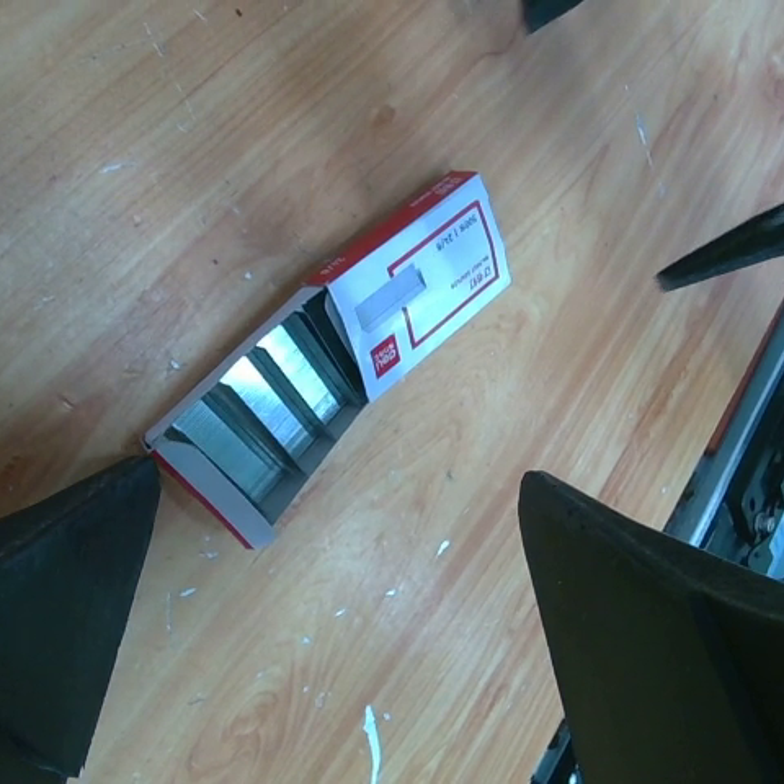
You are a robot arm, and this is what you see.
Along the approach direction, how far must the gripper still advance to reach the small white-and-red cardboard box @ (x=245, y=440)? -> 14 millimetres
